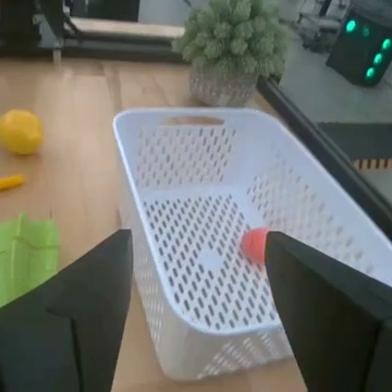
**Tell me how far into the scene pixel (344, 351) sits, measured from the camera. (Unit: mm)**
73 millimetres

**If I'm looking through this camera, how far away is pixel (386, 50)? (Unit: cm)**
308.9 centimetres

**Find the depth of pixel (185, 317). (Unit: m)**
0.161 metres

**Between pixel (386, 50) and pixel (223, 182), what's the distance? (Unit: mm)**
3355 millimetres

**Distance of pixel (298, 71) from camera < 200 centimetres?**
no

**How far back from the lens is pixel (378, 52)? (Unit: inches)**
121.3 inches

